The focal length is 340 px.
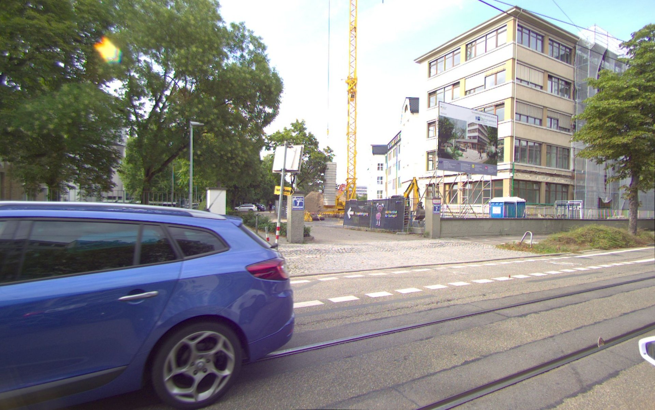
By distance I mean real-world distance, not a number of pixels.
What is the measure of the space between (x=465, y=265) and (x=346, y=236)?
22.2ft

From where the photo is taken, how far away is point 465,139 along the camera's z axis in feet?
61.6

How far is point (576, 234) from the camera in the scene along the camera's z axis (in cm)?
1611

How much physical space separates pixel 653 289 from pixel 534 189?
36.0 metres

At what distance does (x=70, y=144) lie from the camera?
14548mm

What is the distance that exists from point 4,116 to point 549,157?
4710cm

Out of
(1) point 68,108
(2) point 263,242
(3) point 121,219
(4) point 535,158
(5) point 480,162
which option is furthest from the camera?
(4) point 535,158

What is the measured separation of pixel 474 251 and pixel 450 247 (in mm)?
974

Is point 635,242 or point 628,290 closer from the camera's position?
point 628,290

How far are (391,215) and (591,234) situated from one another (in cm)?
962

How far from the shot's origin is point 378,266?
8918 millimetres

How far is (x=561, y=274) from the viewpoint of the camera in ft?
25.8

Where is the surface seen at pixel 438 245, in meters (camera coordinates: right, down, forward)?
(4.44, 1.47, 13.68)

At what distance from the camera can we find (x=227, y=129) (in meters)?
18.3

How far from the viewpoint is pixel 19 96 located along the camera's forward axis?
15158 millimetres

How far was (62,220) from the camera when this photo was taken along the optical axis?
2503 millimetres

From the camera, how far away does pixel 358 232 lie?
17.6 metres

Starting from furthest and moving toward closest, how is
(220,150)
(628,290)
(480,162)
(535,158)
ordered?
(535,158), (480,162), (220,150), (628,290)

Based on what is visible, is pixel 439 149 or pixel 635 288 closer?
pixel 635 288

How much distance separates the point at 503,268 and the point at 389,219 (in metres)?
11.3

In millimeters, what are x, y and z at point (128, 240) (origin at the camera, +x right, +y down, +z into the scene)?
(-1601, 250, 2674)

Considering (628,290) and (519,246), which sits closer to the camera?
(628,290)

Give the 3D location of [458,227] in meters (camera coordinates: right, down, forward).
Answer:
(6.82, 1.04, 17.85)
